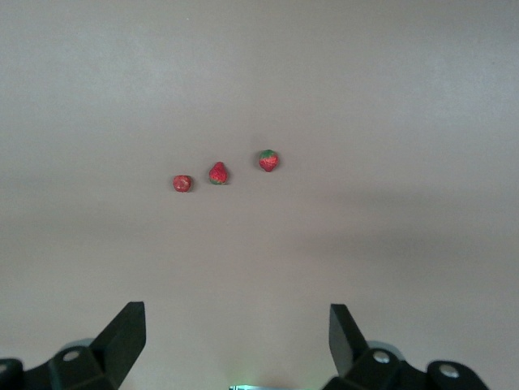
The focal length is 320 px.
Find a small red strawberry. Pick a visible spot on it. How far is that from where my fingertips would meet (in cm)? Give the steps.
Where the fingertips would meet: at (240, 310), depth: about 16.4 cm
Small red strawberry: at (219, 175), depth: about 53.7 cm
Forward = object depth - fingertip depth = 53.7 - 16.4 = 37.3 cm
Right of the fingertips: about -6.1 cm
Down from the fingertips: about -9.6 cm
Total distance = sqrt(forward^2 + right^2 + down^2) = sqrt(37.3^2 + (-6.1)^2 + (-9.6)^2) = 39.0 cm
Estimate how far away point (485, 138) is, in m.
0.536
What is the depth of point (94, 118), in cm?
54.2
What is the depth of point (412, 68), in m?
0.511
